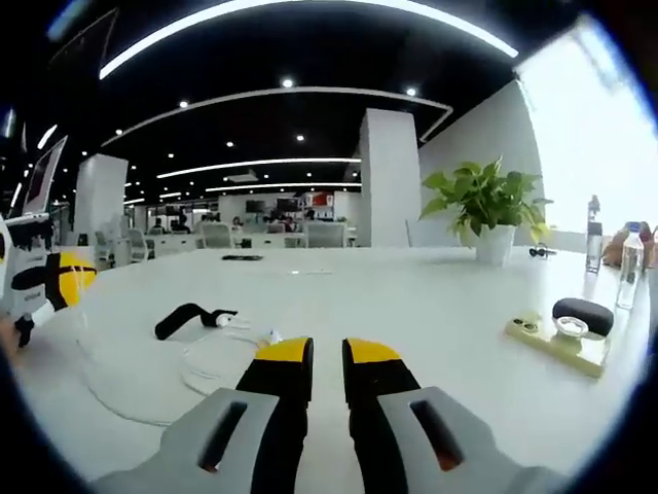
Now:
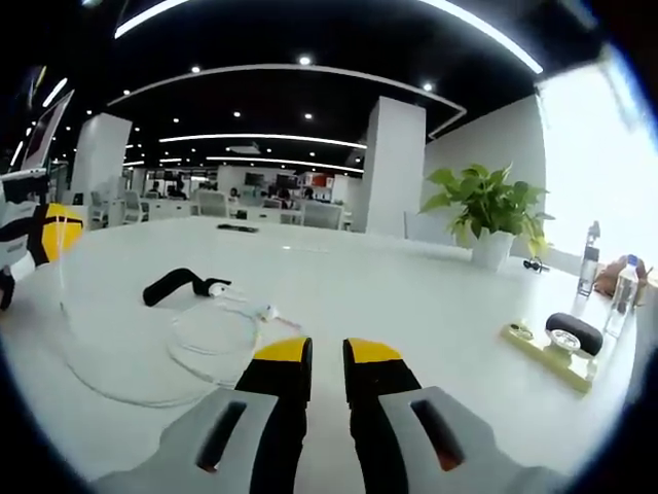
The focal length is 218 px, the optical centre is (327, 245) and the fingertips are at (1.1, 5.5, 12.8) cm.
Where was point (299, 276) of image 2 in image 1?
[303, 299]
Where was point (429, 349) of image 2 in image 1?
[431, 355]
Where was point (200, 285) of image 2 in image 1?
[208, 317]
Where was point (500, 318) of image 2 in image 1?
[505, 313]
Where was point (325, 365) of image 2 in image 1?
[326, 380]
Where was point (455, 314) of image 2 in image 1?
[459, 317]
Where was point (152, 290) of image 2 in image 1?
[163, 325]
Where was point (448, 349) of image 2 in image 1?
[451, 353]
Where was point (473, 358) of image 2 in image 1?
[476, 359]
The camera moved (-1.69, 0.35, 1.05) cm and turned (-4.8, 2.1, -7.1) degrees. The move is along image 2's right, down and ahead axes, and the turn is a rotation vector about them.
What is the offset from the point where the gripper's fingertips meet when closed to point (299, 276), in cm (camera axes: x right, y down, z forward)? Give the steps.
In image 1: (303, 299)
Lens distortion: small
Without the rotation = (303, 299) rotated by (4.8, -2.1, 7.1) degrees = (290, 276)
Disparity in x = 290 - 299 = -9 px, too small to triangulate
Estimated depth ≈ 34.4 cm
Right of the camera = (x - centre x) * depth / focal length = (299 - 327) * 34.4 / 218 = -4.4 cm
Down from the camera = (y - centre y) * depth / focal length = (276 - 245) * 34.4 / 218 = 4.9 cm
From the fingertips = (right, down, depth) - fingertips = (-4.4, 4.9, 34.4) - (1.1, 5.5, 12.8) = (-5.5, -0.6, 21.6) cm
Between the fingers? no
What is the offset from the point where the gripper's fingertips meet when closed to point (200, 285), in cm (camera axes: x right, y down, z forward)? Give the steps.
In image 1: (208, 317)
Lens distortion: too large to triangulate
Estimated depth ≈ 21.1 cm
Right of the camera ≈ -14.1 cm
Down from the camera ≈ 4.5 cm
From the fingertips = (right, down, depth) - fingertips = (-14.1, 4.5, 21.1) - (1.1, 5.5, 12.8) = (-15.2, -1.0, 8.3) cm
Between the fingers? no
